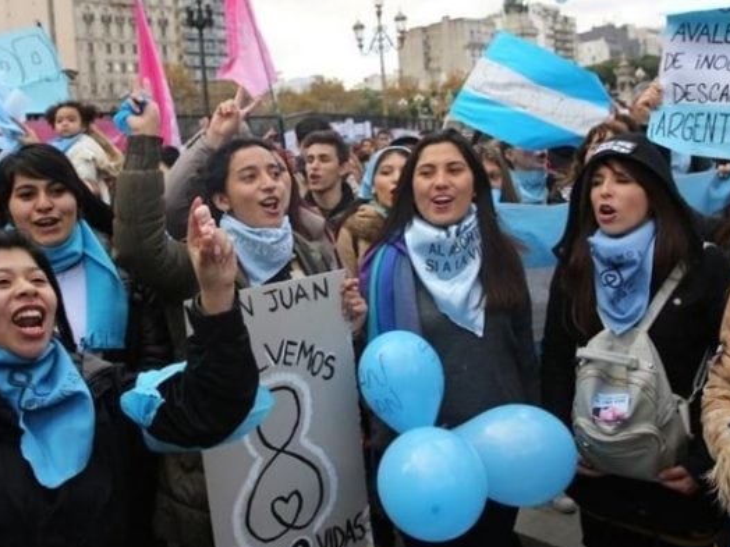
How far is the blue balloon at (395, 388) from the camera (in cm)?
245.1
